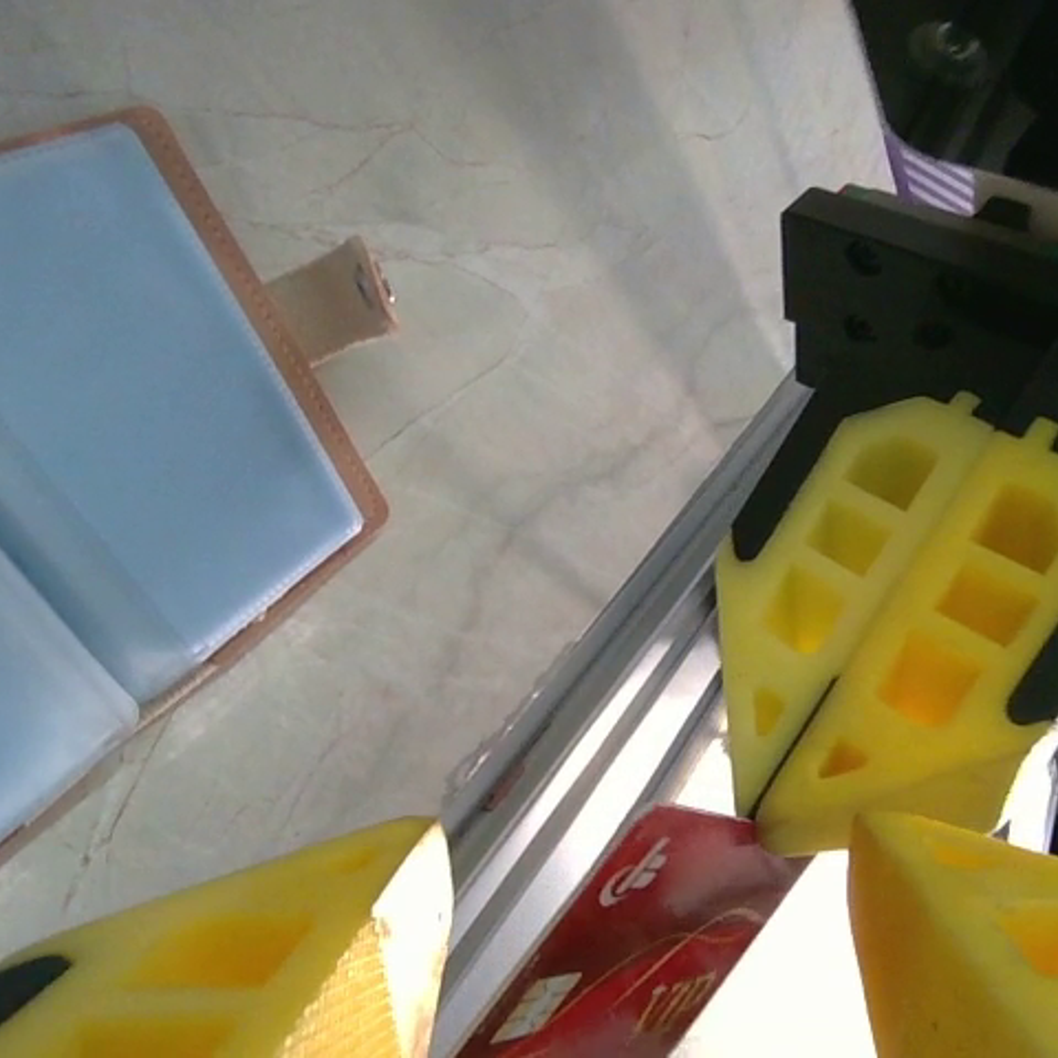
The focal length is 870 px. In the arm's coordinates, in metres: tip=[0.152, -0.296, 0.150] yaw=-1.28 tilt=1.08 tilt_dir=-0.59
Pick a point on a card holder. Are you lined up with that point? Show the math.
Card holder: at (124, 441)
Spot straight below the gripper: (87, 770)
Gap right in the picture ≈ -0.004 m
Gap up in the picture ≈ 0.063 m
Picture right, in the arm's axes = (cos(yaw), sin(yaw)) = (cos(-1.28), sin(-1.28)) = (0.287, -0.958)
Picture up, in the arm's axes = (-sin(yaw), cos(yaw)) = (0.958, 0.287)
Move = gap right * picture right + gap up * picture up = -0.004 * (0.287, -0.958) + 0.063 * (0.958, 0.287) = (0.059, 0.022) m
Goal = tip + move = (0.152, -0.296) + (0.059, 0.022) = (0.211, -0.274) m
Distance to move = sqrt(0.059^2 + 0.022^2) = 0.063 m
Lined up (within 0.02 m)? 0.063 >= 0.02, so no
